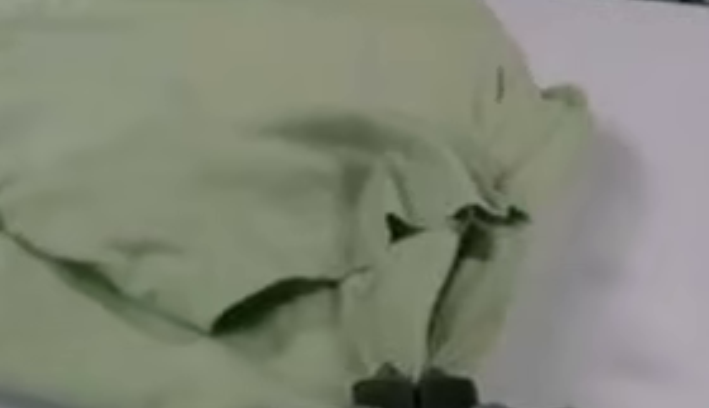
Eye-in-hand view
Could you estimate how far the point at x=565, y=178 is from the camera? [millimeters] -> About 360 millimeters from the camera.
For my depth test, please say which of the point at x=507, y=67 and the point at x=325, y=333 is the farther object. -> The point at x=507, y=67, by depth.
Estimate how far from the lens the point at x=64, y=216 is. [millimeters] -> Somewhere near 299 millimeters.
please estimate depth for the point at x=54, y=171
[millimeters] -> It's 319 millimeters away.
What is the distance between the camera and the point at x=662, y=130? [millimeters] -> I'd say 394 millimeters.
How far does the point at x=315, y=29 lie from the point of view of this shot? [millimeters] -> Maybe 407 millimeters.
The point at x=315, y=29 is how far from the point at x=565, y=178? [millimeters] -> Around 140 millimeters, point to point.
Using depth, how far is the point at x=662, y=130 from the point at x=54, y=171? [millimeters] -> Close to 270 millimeters.
